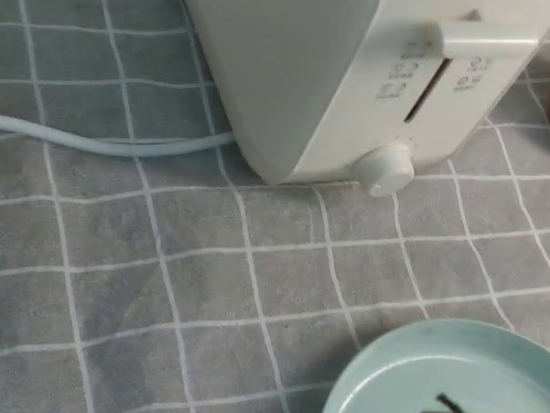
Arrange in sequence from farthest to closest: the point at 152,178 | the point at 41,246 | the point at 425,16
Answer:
the point at 152,178 → the point at 41,246 → the point at 425,16

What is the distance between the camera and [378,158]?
438 mm

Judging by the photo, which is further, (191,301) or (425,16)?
(191,301)

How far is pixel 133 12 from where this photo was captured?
504mm

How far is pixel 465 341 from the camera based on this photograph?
1.470 feet

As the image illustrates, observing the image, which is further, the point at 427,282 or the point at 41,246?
the point at 427,282

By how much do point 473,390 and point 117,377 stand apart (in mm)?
192

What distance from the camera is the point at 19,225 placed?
0.398 meters

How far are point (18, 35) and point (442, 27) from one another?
23.8 centimetres

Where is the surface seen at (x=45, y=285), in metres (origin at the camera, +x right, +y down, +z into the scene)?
(-0.109, 0.037, 0.387)

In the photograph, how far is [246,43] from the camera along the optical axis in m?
0.429

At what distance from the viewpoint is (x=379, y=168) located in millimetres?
438

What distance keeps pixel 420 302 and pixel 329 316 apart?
0.060 metres

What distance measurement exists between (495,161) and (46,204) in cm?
29.9

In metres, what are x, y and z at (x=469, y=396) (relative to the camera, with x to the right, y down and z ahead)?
(0.103, 0.100, 0.440)

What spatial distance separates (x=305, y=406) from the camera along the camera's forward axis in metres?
0.405

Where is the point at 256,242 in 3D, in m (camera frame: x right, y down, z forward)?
(-0.010, 0.019, 0.444)

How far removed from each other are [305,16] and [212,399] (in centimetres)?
18.3

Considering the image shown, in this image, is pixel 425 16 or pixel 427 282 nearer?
pixel 425 16

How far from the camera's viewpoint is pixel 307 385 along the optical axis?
1.351ft

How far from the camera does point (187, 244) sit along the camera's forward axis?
1.399ft

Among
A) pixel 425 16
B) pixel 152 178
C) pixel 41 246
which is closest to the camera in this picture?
pixel 425 16

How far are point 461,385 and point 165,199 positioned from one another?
18.6 centimetres
